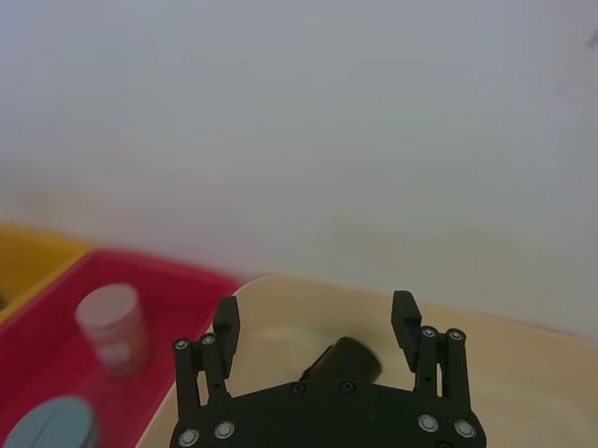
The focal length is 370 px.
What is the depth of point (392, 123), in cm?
26.1
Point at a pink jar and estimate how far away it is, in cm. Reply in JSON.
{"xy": [108, 316], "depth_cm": 31.2}
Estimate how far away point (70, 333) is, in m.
0.378
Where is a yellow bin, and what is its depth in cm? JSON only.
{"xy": [34, 256], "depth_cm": 42.9}
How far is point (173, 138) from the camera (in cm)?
32.9
